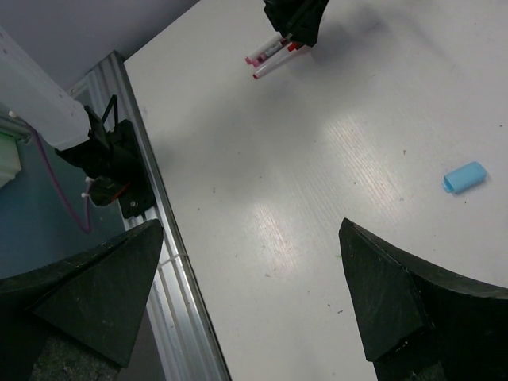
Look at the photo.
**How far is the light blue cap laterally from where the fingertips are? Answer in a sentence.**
The side offset from the fingertips to the light blue cap works out to 247 mm to the right.

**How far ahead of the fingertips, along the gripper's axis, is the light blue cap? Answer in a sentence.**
In the gripper's forward direction, the gap from the tips to the light blue cap measures 166 mm.

